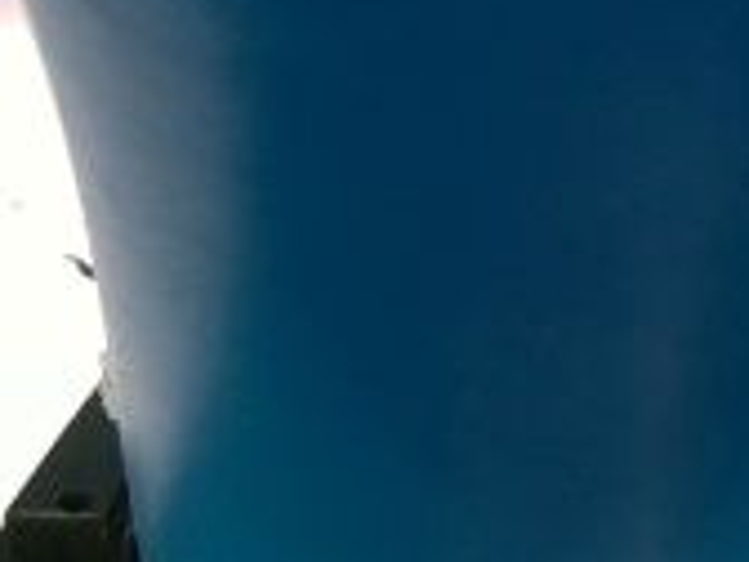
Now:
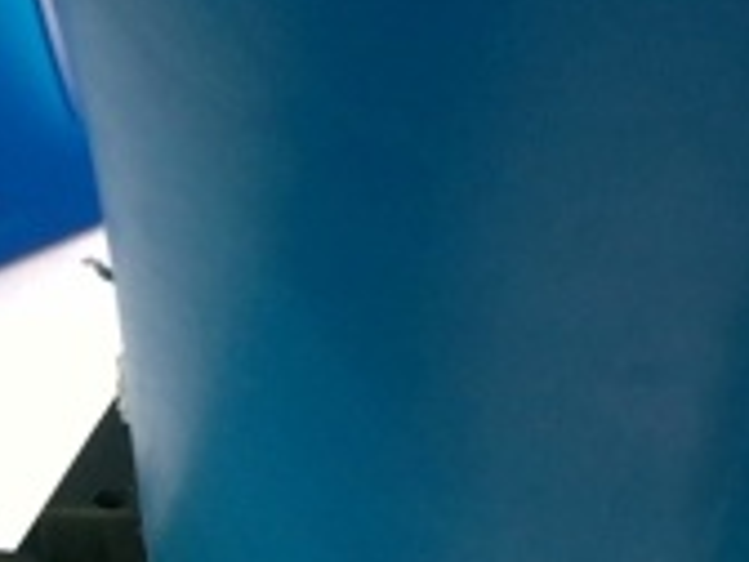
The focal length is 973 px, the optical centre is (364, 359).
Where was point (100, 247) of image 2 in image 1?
out of view
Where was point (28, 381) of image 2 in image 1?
out of view
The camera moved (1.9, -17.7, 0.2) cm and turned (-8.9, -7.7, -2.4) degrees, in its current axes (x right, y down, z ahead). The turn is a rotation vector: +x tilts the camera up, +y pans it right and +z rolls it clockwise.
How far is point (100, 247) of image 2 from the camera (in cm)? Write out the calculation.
Same point in image 1: out of view, so can't triangulate
Depth ≈ 39.5 cm
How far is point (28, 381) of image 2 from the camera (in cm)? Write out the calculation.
Same point in image 1: out of view, so can't triangulate
Depth ≈ 34.9 cm
